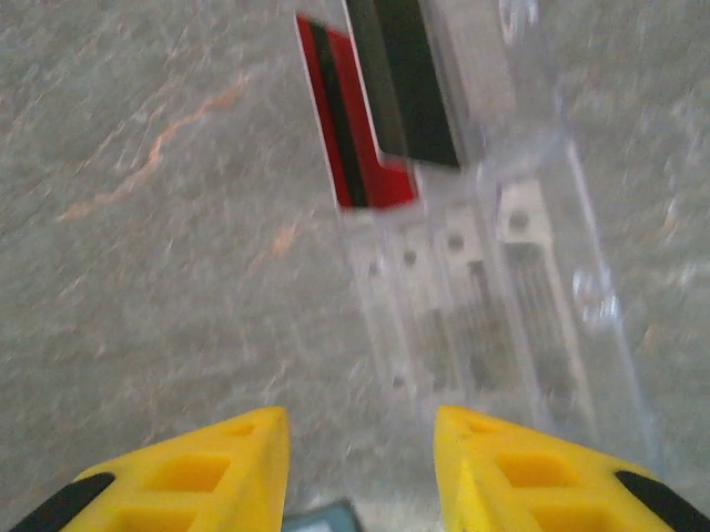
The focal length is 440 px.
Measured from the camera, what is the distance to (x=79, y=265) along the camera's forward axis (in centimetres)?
30.5

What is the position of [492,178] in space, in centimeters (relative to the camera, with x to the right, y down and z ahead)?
(6.7, -4.2, 22.0)

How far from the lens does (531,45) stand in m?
0.215

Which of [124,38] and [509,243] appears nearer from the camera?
[509,243]

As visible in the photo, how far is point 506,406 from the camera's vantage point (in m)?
0.215

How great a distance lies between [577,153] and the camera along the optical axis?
0.208m

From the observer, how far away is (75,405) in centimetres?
30.4

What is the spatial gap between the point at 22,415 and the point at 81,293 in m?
0.107

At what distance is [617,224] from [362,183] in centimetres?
12.3

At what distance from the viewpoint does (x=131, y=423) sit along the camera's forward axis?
0.288 m

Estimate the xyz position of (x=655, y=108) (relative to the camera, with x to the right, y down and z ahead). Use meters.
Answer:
(0.136, -0.071, 0.198)

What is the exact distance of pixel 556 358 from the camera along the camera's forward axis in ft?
0.684

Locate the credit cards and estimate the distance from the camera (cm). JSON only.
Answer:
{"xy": [362, 166], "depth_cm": 17.8}

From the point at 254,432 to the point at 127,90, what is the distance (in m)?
0.299

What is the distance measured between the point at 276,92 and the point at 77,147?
16.2cm

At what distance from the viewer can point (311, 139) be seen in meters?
0.251

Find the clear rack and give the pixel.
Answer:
(498,299)

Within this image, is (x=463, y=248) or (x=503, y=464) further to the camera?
(x=463, y=248)

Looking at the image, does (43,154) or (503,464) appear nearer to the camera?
(503,464)
